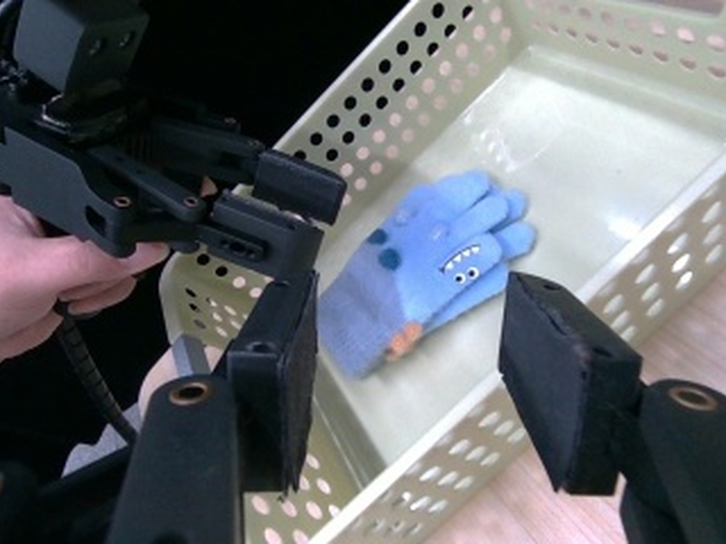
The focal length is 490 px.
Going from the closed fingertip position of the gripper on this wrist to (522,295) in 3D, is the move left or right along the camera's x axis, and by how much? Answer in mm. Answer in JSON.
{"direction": "right", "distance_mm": 21}

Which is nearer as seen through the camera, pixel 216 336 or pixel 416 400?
pixel 416 400

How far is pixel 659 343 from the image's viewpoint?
0.208 metres

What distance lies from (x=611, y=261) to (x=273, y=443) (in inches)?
4.75

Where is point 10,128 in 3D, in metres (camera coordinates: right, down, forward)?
(-0.122, -0.050, 0.169)

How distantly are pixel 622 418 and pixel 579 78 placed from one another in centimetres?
28.2

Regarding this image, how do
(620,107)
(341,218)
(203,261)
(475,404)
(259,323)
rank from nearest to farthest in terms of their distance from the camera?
(259,323) < (475,404) < (620,107) < (203,261) < (341,218)

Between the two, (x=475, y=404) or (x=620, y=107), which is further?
(x=620, y=107)

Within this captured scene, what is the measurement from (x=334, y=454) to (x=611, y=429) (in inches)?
8.18

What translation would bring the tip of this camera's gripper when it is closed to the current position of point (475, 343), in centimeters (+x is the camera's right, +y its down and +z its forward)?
(5.0, 3.1, 14.4)

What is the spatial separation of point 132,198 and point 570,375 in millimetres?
153

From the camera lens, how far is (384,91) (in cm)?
30.7

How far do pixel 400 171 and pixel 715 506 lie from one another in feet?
1.015

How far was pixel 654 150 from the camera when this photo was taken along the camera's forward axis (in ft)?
0.810

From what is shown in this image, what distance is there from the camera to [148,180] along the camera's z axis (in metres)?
0.177

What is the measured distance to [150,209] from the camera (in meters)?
0.175

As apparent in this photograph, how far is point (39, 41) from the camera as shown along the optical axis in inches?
6.63

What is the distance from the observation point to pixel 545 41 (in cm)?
31.3

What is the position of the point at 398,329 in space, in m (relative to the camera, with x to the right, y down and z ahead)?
(0.018, 0.030, 0.255)

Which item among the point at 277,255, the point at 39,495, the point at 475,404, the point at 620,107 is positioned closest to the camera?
the point at 39,495

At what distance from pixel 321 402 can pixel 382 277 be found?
0.081 metres

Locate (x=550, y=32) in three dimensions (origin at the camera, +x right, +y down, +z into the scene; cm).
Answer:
(11.6, -14.8, 30.3)

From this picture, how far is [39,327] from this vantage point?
0.732 ft

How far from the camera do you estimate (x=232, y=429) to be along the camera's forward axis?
62 millimetres

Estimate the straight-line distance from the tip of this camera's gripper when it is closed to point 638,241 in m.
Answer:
0.084

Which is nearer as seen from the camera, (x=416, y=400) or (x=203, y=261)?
(x=416, y=400)

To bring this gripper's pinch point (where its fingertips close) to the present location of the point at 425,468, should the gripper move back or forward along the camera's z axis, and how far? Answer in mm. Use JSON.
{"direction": "forward", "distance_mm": 61}
